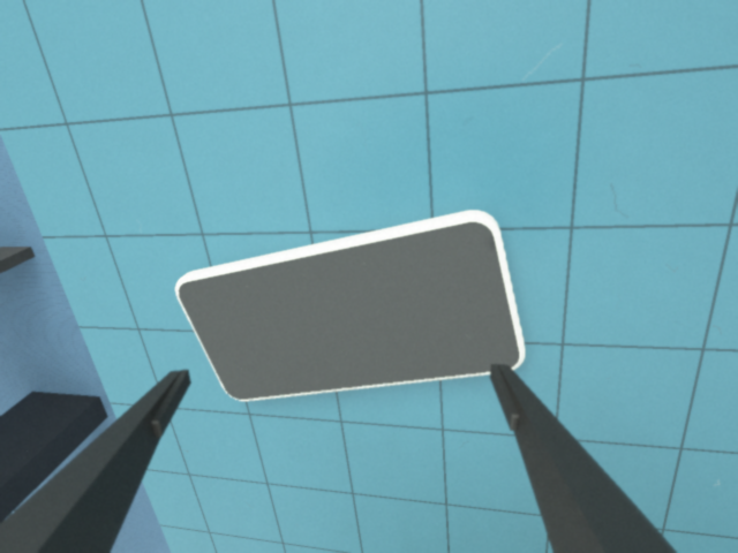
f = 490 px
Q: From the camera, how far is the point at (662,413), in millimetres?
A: 215 millimetres
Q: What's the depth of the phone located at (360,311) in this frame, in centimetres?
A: 21.7 centimetres
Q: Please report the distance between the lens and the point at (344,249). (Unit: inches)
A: 8.1 inches
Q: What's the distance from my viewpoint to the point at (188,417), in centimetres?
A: 28.4 centimetres
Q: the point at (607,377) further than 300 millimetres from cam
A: No
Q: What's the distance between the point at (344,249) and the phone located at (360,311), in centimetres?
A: 3.0 centimetres
